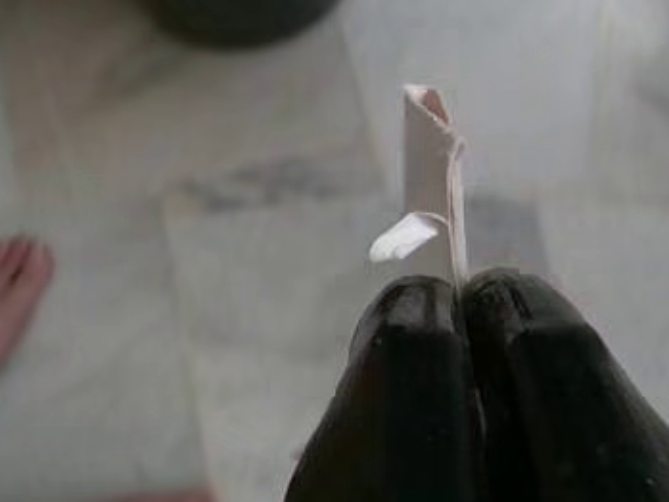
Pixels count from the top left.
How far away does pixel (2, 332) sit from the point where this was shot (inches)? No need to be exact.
About 28in.
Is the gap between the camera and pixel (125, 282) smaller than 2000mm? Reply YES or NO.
YES
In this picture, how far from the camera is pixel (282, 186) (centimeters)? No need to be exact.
It's roughly 72cm from the lens.
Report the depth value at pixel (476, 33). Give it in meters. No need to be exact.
That's 0.72m.
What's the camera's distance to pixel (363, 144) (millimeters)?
Estimated at 715mm.
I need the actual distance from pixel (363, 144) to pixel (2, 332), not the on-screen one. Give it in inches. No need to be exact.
Straight line: 14in.
